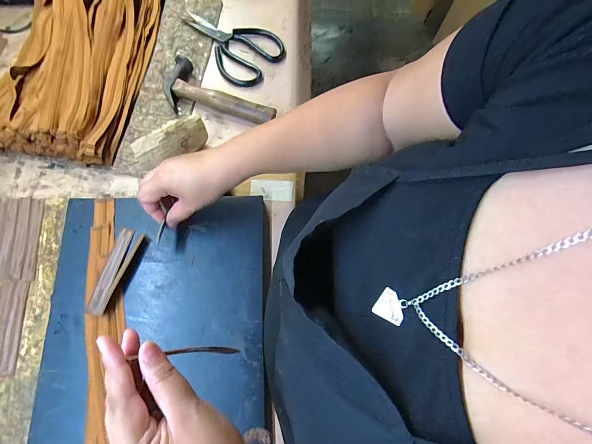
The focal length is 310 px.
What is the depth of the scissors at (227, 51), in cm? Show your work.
Edge pixels: (183, 21), (284, 45)
True size parallel to the image plane ≈ 19.2 cm
Size in the image = √((284 − 183)² + (45 − 21)²) = 104 px
Depth = focal length × true size ÷ size in the image = 310 × 19.2 ÷ 104 = 57.2 cm
